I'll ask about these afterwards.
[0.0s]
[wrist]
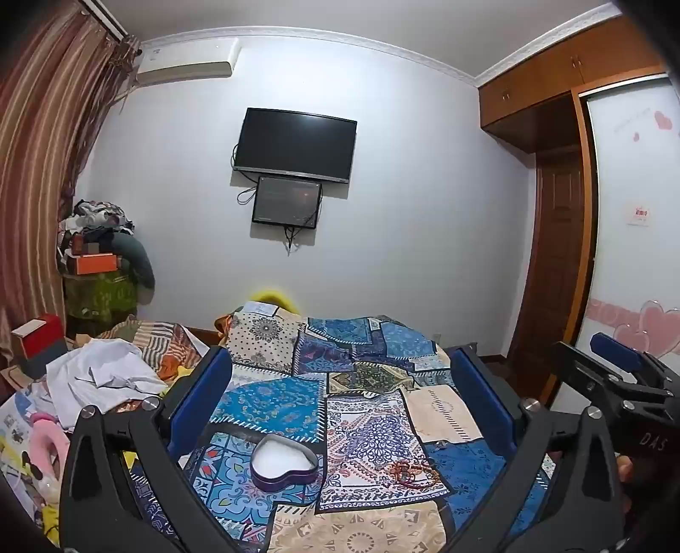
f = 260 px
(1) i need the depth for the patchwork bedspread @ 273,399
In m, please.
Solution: approx. 0.48 m
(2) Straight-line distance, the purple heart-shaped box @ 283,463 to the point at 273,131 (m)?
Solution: approx. 1.66 m
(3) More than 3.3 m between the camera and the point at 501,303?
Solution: no
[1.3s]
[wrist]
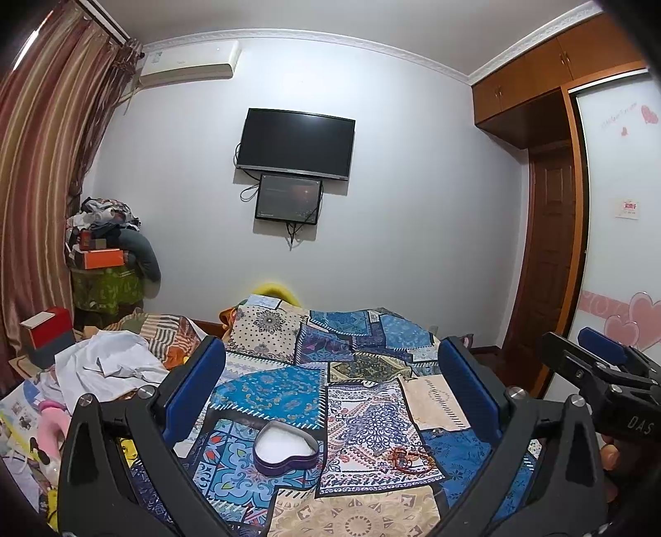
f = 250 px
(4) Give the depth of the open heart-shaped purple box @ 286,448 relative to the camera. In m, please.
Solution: approx. 0.31 m
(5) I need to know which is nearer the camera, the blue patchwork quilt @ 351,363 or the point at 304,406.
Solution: the point at 304,406
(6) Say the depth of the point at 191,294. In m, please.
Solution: approx. 1.60 m
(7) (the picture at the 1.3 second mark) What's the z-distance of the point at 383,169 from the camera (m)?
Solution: approx. 1.65 m
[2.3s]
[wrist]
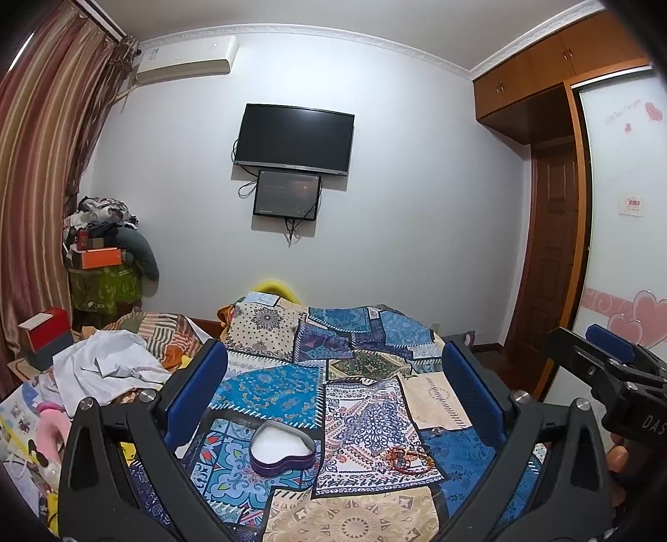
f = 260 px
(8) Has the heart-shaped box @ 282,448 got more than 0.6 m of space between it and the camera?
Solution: no
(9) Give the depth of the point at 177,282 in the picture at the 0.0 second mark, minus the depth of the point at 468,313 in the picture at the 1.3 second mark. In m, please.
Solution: -0.41 m
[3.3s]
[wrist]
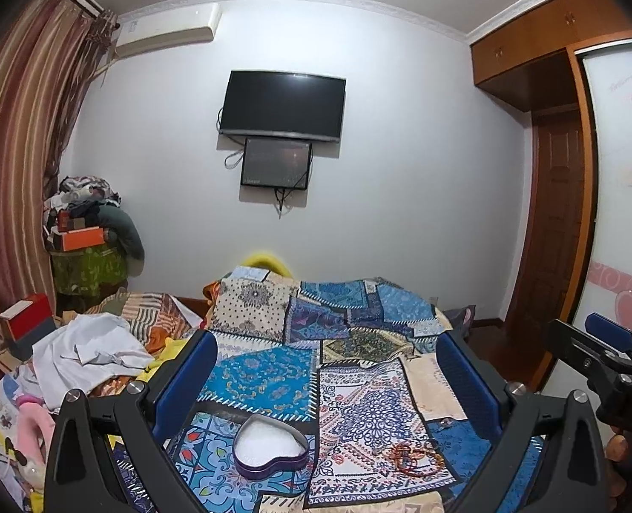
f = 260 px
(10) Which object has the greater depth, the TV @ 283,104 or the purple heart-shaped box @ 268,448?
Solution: the TV
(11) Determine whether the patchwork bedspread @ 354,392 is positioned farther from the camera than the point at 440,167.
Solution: no
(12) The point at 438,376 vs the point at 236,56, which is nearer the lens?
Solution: the point at 438,376
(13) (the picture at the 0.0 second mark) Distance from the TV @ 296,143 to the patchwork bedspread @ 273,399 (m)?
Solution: approx. 1.46 m
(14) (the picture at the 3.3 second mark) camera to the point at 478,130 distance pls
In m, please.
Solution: approx. 1.57 m
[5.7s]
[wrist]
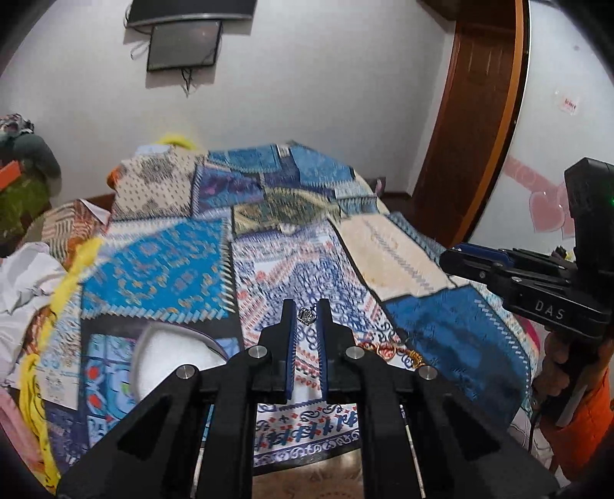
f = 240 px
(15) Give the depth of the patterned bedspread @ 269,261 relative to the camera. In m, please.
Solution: approx. 0.33 m
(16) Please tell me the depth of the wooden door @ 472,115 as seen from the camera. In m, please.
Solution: approx. 1.33 m
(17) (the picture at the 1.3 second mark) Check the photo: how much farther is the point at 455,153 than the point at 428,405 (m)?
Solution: approx. 1.25 m
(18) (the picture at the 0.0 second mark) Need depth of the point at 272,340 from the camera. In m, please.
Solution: approx. 0.78 m
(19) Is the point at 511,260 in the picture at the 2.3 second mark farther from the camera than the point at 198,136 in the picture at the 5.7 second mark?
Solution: yes
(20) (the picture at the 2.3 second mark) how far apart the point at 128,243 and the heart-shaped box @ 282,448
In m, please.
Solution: approx. 1.56 m
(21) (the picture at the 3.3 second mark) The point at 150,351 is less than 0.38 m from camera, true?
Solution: no
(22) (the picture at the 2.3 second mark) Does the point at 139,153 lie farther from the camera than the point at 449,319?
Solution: no
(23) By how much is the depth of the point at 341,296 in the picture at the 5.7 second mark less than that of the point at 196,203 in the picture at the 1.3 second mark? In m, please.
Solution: 1.27 m
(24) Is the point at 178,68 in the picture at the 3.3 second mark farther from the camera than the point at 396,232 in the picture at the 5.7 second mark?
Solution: yes
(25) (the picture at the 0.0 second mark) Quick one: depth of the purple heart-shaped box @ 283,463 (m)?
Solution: approx. 0.30 m
